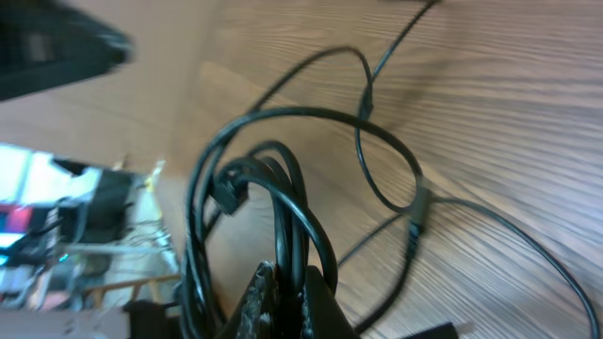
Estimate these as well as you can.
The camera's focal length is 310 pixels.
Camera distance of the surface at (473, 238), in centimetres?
The depth is 27.2 cm.
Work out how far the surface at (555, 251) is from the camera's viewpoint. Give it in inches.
About 9.0 in.
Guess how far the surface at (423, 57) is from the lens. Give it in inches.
Roughly 13.7 in.
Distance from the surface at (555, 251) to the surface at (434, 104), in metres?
About 0.170 m apart.
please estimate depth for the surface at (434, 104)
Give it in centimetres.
Looks like 32.6 cm.
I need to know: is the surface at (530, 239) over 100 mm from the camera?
Yes.
